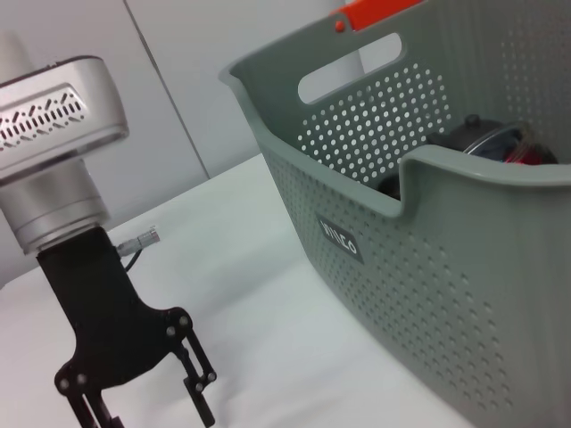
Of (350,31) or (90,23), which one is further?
(90,23)

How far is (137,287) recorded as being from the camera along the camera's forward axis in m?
0.583

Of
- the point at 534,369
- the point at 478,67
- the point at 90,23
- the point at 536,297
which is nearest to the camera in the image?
the point at 536,297

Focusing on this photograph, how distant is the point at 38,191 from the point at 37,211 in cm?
1.1

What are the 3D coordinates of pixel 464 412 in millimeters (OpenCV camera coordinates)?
(98, 111, 310)

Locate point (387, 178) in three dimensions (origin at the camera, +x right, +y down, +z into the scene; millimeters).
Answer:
(96, -37, 537)

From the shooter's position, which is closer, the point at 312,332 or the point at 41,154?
the point at 41,154

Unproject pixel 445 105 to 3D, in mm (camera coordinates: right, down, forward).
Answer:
(152, -109, 534)

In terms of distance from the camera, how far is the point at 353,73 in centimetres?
78.6

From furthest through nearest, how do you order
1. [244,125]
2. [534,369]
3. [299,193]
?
[244,125], [299,193], [534,369]

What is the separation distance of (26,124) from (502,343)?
0.246 meters

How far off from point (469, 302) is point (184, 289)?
0.365 meters

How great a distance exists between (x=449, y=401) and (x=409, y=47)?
1.050 feet

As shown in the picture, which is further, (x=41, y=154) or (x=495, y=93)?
(x=495, y=93)

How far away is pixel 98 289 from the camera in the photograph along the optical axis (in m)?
0.312

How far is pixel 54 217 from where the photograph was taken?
300 mm

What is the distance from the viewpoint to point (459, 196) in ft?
0.640

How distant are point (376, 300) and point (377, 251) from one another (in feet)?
0.192

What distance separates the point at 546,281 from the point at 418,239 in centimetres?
6.4

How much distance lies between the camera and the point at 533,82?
47.7cm

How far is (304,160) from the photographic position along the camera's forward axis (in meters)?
0.315

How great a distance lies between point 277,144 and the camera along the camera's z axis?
0.355 m

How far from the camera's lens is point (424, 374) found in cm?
33.4
